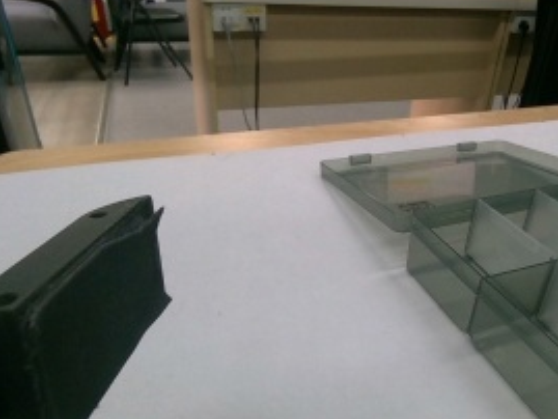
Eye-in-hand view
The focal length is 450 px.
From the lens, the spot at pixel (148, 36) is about 356.4 centimeters away.
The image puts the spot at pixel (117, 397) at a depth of 20.3 centimeters.
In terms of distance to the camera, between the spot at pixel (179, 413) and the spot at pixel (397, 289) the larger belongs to the spot at pixel (397, 289).
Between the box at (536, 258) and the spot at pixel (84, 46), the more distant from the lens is the spot at pixel (84, 46).
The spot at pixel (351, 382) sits 20.5 centimeters from the camera.
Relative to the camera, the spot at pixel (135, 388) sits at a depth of 20.7 centimeters.
